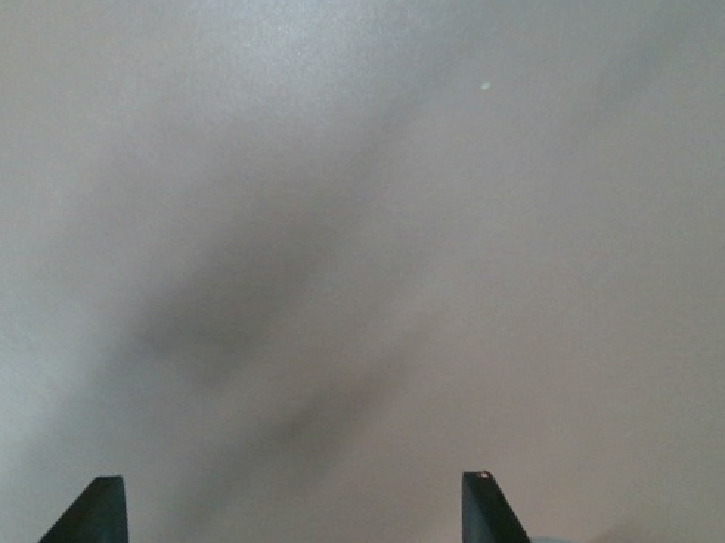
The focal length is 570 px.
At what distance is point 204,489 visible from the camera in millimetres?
318

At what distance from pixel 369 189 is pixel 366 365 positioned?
95mm

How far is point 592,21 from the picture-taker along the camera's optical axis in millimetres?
274

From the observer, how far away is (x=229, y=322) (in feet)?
0.958

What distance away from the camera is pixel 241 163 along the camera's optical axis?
27.0 cm

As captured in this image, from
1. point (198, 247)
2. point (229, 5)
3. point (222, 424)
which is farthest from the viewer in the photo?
point (222, 424)

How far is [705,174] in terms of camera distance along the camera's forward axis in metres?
0.304

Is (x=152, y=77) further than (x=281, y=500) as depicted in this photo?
No

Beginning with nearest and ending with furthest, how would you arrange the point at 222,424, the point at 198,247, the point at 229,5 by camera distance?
1. the point at 229,5
2. the point at 198,247
3. the point at 222,424

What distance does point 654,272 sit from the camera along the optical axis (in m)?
0.317

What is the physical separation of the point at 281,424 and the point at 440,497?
0.108 m

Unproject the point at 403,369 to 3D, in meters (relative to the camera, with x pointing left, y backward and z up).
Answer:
(-0.022, -0.313, -0.054)

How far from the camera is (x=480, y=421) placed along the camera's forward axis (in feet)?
1.080

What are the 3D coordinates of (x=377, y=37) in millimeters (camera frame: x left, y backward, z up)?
(-7, -263, 108)

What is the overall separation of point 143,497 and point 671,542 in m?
0.331

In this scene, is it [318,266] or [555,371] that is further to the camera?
[555,371]

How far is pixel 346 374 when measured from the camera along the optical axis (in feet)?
1.015

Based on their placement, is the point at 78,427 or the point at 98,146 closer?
the point at 98,146

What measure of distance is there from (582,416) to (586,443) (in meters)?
0.019

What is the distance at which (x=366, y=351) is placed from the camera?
1.008ft

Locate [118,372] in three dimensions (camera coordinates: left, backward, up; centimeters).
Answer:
(12.7, -29.2, -5.3)

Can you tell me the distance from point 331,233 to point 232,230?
0.160 ft

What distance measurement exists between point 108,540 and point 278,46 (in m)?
0.210
